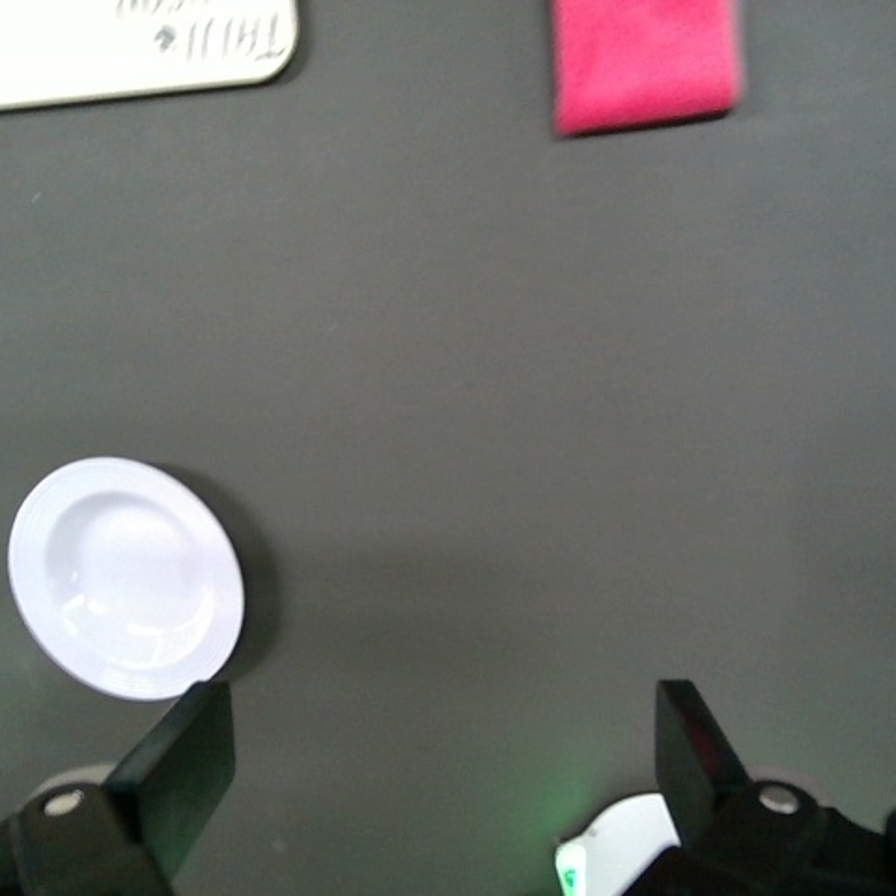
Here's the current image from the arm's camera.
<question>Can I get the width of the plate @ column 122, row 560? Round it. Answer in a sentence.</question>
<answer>The estimated width of the plate @ column 122, row 560 is 9 inches.</answer>
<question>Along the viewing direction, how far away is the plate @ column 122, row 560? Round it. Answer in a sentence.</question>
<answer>The range from the camera to the plate @ column 122, row 560 is 25 inches.</answer>
